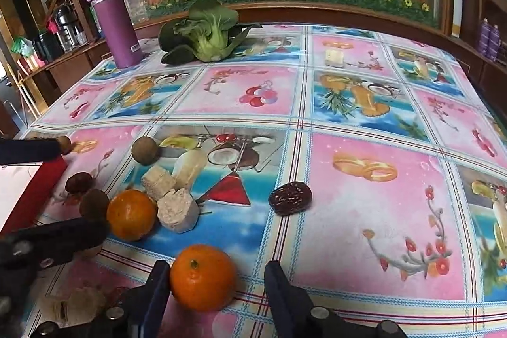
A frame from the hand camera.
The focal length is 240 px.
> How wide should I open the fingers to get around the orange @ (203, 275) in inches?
1.2
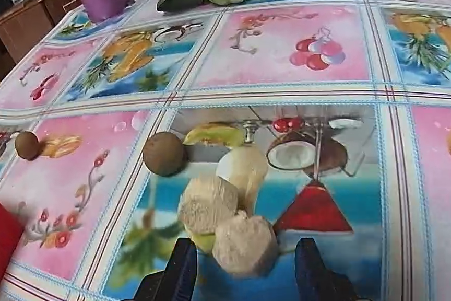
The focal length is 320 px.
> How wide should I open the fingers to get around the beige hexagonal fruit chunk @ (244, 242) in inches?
1.0
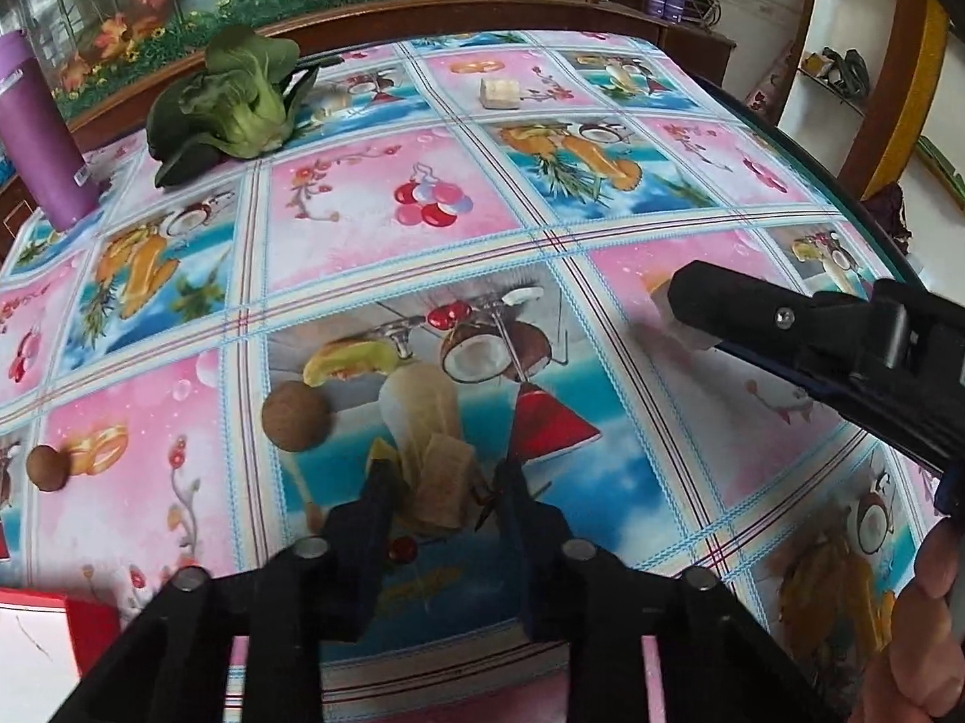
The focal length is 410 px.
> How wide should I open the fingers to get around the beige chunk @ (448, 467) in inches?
0.6
